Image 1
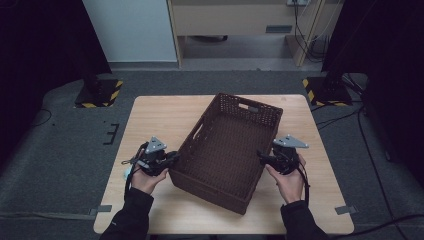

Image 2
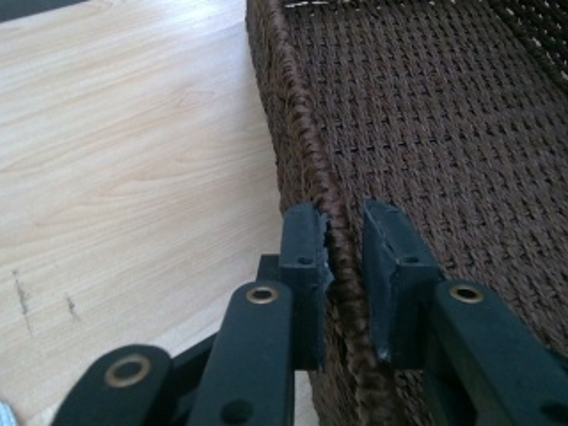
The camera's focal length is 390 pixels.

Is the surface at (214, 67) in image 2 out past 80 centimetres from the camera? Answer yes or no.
No

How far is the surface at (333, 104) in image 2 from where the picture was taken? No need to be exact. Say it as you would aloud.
Twenty-nine centimetres

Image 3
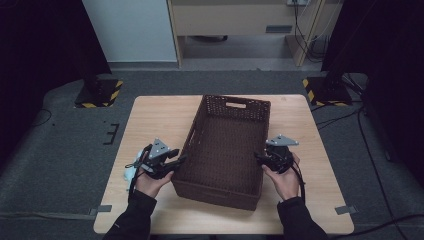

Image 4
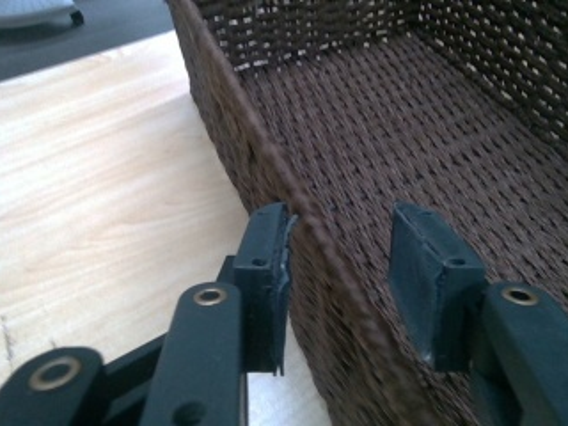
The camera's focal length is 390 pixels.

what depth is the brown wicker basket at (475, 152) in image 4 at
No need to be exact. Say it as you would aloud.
Twenty-nine centimetres

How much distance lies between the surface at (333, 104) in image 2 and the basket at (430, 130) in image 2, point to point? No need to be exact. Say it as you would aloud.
Seven centimetres

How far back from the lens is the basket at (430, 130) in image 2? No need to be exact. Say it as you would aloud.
Twenty-seven centimetres

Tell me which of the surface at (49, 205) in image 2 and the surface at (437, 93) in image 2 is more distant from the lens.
The surface at (437, 93) in image 2

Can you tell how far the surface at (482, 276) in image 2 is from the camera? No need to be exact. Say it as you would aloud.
Twenty-one centimetres

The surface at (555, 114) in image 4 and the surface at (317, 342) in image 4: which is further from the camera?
The surface at (555, 114) in image 4

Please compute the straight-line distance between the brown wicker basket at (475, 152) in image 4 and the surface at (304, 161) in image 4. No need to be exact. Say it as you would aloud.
Thirteen centimetres

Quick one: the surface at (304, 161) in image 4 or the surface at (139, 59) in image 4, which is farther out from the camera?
The surface at (139, 59) in image 4

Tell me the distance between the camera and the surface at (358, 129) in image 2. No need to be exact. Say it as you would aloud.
Twenty-seven centimetres

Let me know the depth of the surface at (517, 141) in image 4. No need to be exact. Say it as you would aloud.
Thirty centimetres

